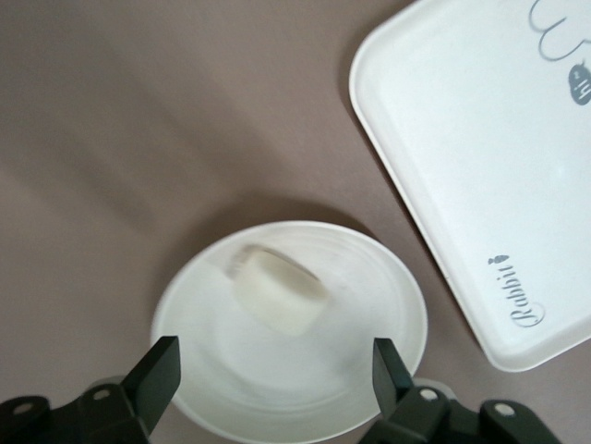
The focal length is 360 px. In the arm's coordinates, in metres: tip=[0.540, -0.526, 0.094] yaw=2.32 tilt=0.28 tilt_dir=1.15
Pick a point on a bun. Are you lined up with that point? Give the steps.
Bun: pixel (277, 291)
Where the gripper would land: (268, 269)
Gap right in the image ≈ 0.007 m
Gap up in the image ≈ -0.017 m
Image right, in the arm's axes = (cos(yaw), sin(yaw)) = (cos(2.32), sin(2.32)) = (-0.681, 0.732)
Image up, in the arm's axes = (-sin(yaw), cos(yaw)) = (-0.732, -0.681)
Move = gap right * image right + gap up * image up = 0.007 * (-0.681, 0.732) + (-0.017) * (-0.732, -0.681) = (0.008, 0.017) m
Target = tip + move = (0.540, -0.526) + (0.008, 0.017) = (0.548, -0.509) m
Distance to move = sqrt(0.008^2 + 0.017^2) = 0.019 m
Lined up (within 0.02 m)? 0.019 < 0.02, so yes
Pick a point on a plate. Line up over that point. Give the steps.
Plate: pixel (369, 315)
Where the gripper would land: (268, 269)
Gap right in the image ≈ 0.077 m
Gap up in the image ≈ -0.047 m
Image right, in the arm's axes = (cos(yaw), sin(yaw)) = (cos(2.32), sin(2.32)) = (-0.681, 0.732)
Image up, in the arm's axes = (-sin(yaw), cos(yaw)) = (-0.732, -0.681)
Move = gap right * image right + gap up * image up = 0.077 * (-0.681, 0.732) + (-0.047) * (-0.732, -0.681) = (-0.018, 0.088) m
Target = tip + move = (0.540, -0.526) + (-0.018, 0.088) = (0.522, -0.438) m
Distance to move = sqrt((-0.018)^2 + 0.088^2) = 0.090 m
Already lined up (within 0.02 m)? 0.090 >= 0.02, so no
